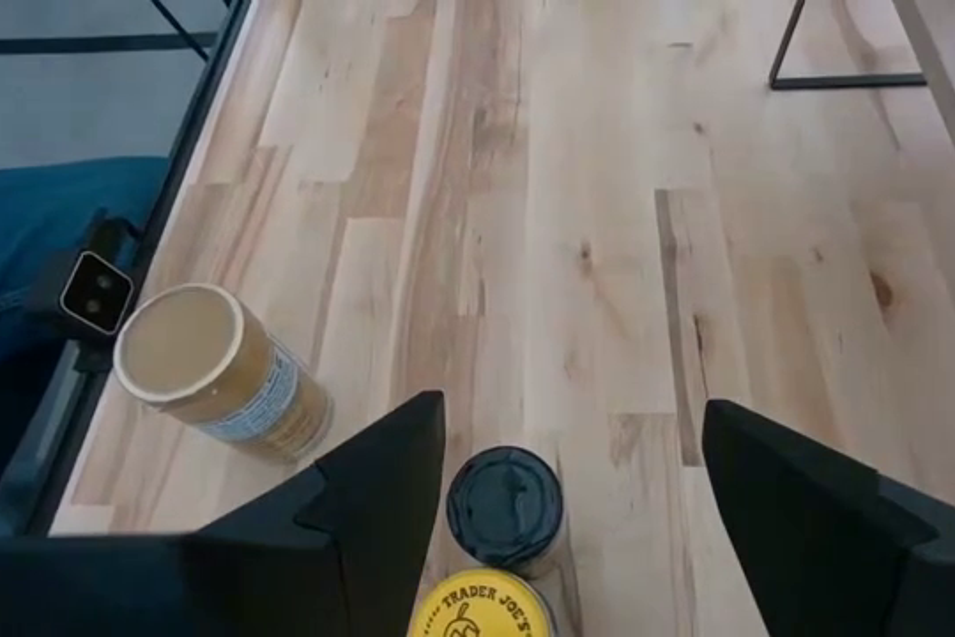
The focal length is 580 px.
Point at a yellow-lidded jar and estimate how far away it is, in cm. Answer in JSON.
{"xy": [483, 604], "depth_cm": 19.7}
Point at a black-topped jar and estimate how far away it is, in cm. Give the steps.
Location: (504, 496)
Edge pixels: (492, 566), (521, 450)
Span in pixels = sqrt((521 - 492)**2 + (566 - 450)**2) = 120 px
Real span ~ 4.3 cm
Depth = focal length * real span / span in pixels = 580 * 4.3 / 120 = 20.8 cm
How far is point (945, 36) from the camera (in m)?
0.256
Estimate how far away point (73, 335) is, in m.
0.356
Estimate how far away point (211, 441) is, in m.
0.347
